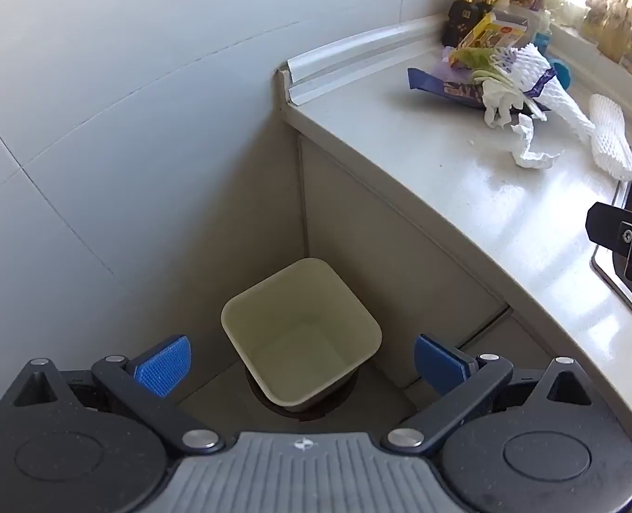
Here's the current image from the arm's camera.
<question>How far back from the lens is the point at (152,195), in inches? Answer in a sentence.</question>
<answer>Seen from the camera, the point at (152,195) lies at a depth of 16 inches.</answer>
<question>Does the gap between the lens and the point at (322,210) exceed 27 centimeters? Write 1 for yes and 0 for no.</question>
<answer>1</answer>
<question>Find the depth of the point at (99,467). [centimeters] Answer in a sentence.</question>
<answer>Looking through the camera, the point at (99,467) is about 4 centimeters away.</answer>
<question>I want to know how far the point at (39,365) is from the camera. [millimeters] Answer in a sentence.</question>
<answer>Seen from the camera, the point at (39,365) lies at a depth of 74 millimeters.</answer>
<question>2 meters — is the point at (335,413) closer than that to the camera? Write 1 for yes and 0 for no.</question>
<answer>1</answer>
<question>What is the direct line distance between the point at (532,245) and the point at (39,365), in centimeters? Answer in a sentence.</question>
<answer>distance from the point at (532,245) to the point at (39,365) is roughly 39 centimeters</answer>
